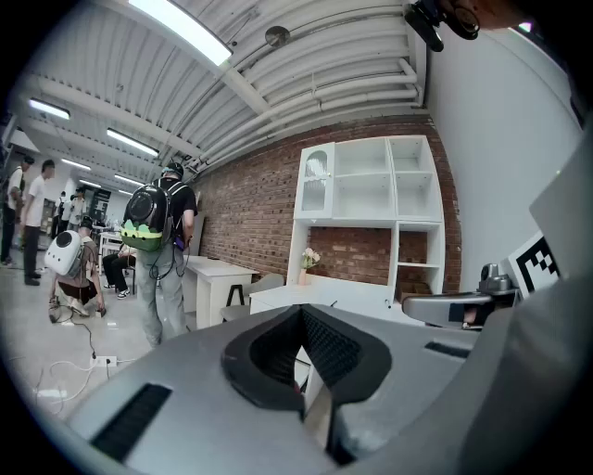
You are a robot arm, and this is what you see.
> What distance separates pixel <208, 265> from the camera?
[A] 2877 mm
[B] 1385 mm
B
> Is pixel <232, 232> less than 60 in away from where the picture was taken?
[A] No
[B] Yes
A
